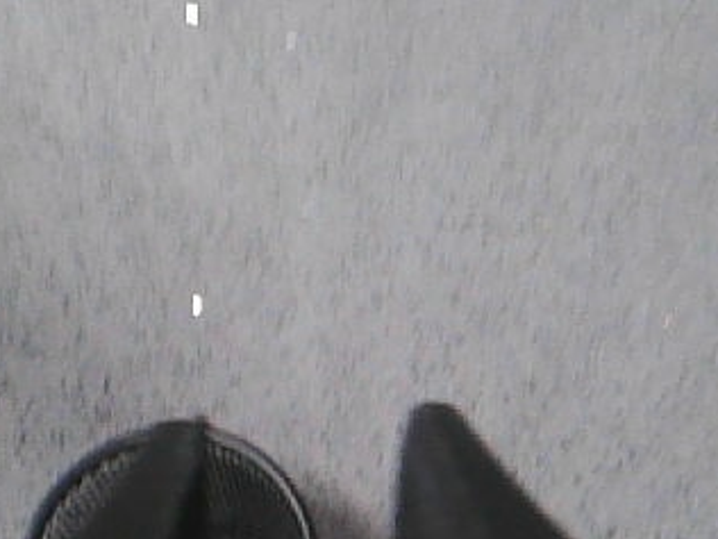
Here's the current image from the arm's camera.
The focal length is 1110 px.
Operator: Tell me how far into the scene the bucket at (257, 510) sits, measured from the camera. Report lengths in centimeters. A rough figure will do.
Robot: 37 cm
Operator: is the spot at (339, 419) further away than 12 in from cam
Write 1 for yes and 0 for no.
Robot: 1
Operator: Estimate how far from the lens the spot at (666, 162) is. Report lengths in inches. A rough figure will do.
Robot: 20 in
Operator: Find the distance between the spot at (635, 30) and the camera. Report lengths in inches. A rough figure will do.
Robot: 21 in
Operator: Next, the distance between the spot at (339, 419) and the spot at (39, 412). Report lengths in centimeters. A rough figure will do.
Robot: 12 cm
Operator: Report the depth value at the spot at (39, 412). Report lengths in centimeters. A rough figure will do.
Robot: 45 cm
